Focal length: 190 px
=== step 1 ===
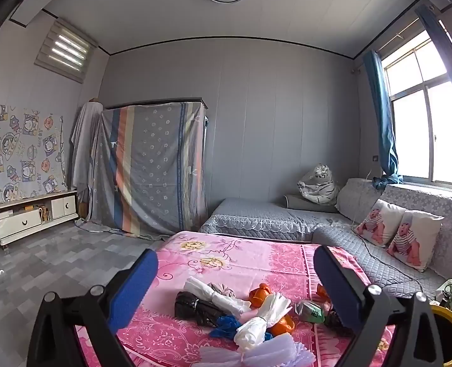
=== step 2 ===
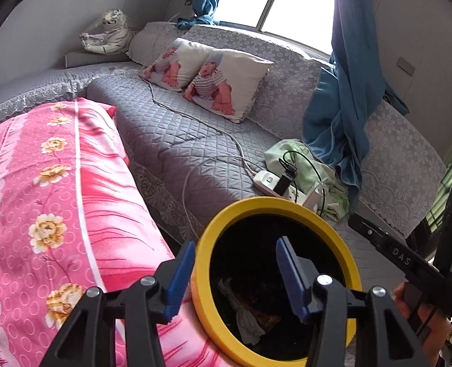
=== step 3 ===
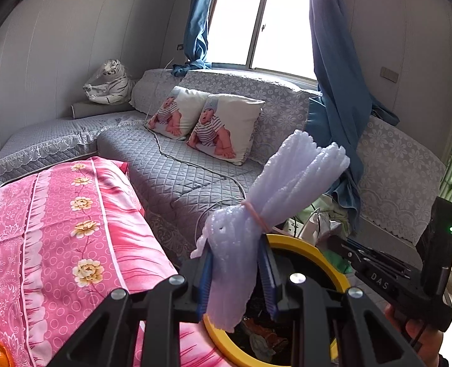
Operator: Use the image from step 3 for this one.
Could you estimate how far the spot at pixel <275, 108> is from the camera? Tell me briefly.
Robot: Looks like 40.2 in.
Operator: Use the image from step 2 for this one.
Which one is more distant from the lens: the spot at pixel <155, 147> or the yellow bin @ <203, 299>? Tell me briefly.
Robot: The spot at pixel <155, 147> is the more distant one.
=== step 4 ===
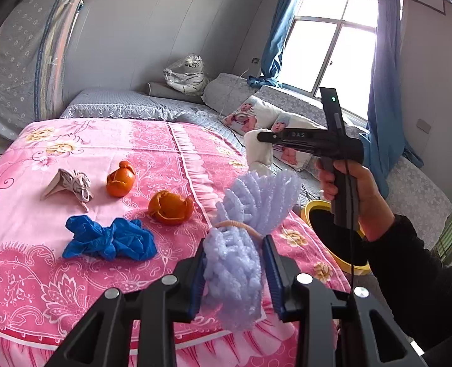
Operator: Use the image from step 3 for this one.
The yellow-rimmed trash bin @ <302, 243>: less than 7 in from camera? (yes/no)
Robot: no
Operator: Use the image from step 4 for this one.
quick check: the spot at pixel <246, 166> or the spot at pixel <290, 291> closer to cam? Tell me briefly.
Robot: The spot at pixel <290, 291> is in front.
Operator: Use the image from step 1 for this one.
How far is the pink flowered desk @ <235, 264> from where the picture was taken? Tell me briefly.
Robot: About 23.2 in from the camera.
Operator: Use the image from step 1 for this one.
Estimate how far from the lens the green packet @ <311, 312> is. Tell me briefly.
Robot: Roughly 12.4 in from the viewpoint.
